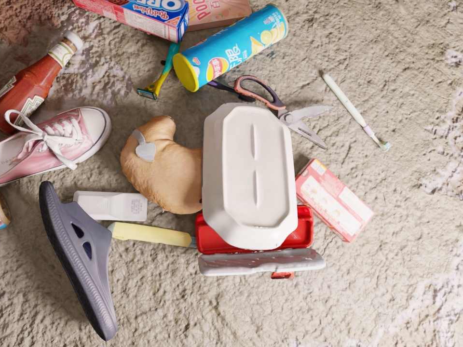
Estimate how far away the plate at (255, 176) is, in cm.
72.4
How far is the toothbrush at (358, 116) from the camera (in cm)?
84.8
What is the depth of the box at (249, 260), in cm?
72.4
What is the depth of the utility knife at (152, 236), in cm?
76.0
